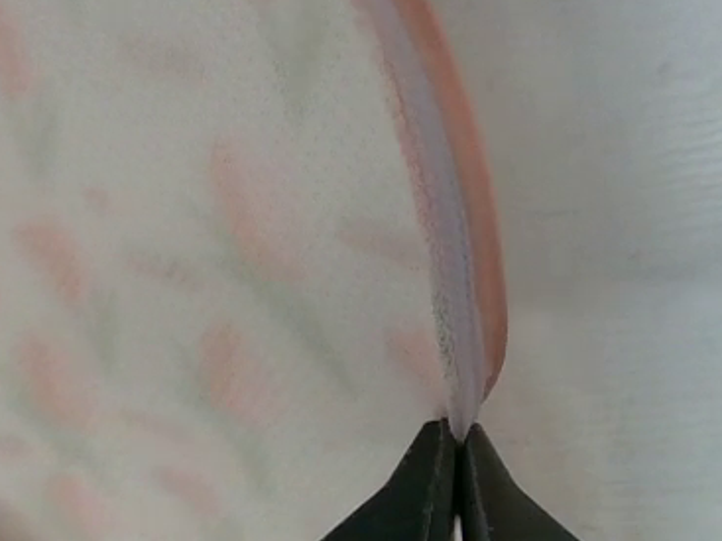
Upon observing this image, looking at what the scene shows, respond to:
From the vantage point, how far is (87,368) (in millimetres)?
224

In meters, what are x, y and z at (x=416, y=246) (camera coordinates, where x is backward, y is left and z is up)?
(-0.185, -0.013, 0.005)

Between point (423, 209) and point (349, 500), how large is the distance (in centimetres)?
9.7

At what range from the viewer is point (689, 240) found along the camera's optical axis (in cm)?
17.0

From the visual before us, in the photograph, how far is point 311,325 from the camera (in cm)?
20.3

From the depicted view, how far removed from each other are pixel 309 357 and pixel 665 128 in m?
0.11

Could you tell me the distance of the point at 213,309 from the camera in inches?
8.15

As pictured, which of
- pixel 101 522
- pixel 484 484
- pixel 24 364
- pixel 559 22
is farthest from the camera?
pixel 101 522

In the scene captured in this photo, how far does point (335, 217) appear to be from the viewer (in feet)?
0.61

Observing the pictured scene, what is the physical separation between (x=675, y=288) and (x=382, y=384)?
0.261 ft

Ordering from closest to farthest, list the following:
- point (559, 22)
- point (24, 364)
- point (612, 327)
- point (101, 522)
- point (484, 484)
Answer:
point (484, 484)
point (559, 22)
point (612, 327)
point (24, 364)
point (101, 522)

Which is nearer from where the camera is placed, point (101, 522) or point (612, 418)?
point (612, 418)

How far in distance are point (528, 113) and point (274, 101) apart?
0.184 feet

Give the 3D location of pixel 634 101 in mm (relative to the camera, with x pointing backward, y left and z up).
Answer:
(-161, -58, 36)

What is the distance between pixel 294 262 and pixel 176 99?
46 mm

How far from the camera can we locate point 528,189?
175mm

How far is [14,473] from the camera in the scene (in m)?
0.25

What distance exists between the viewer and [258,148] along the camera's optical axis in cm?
18.4

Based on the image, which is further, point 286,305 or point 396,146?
point 286,305

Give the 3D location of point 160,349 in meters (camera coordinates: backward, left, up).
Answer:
(-0.216, 0.053, -0.022)

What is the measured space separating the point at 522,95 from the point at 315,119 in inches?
1.81

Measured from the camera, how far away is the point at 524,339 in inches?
7.50

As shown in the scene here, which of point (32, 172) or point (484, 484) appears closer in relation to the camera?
point (484, 484)
